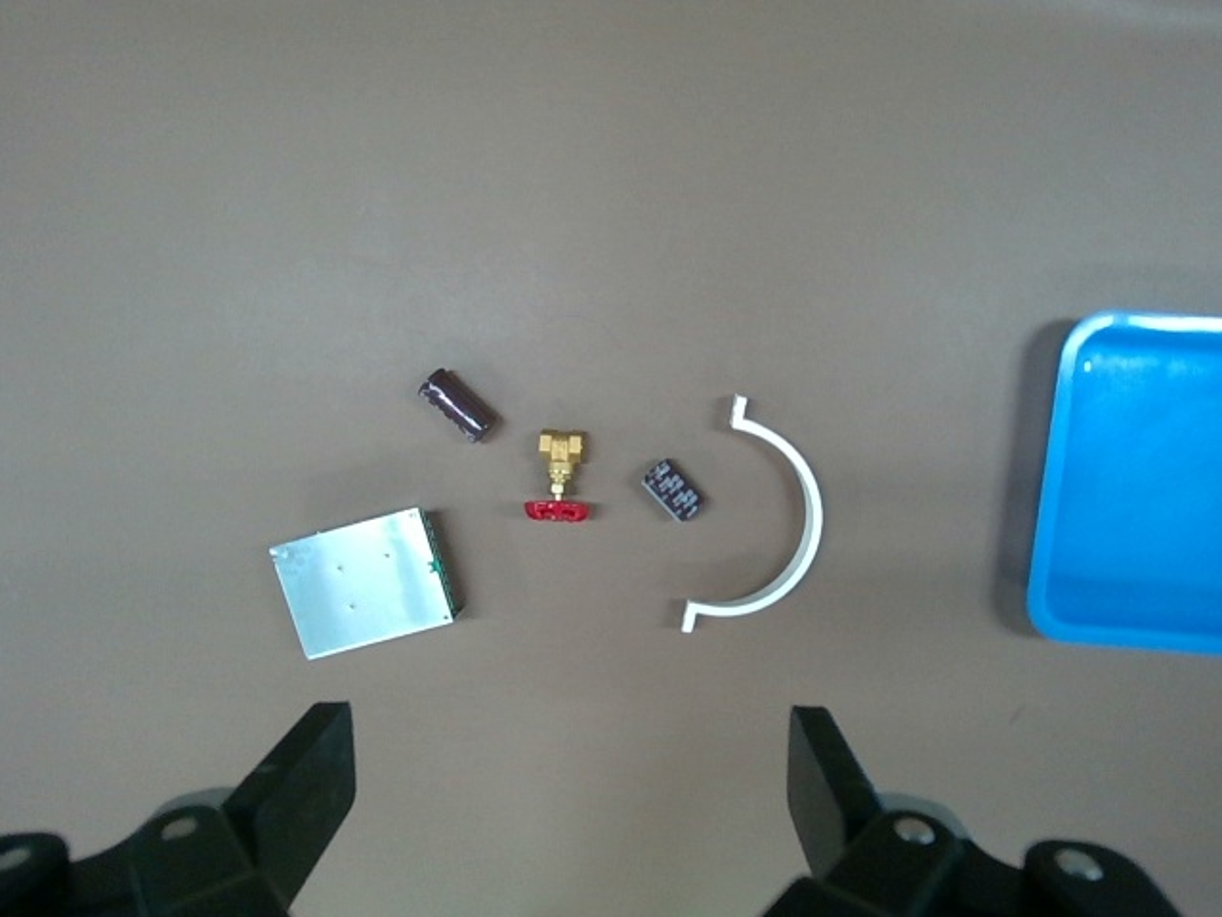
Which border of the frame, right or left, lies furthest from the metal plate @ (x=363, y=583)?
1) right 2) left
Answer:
1
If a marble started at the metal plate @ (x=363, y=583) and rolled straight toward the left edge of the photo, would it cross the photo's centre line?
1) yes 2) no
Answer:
2
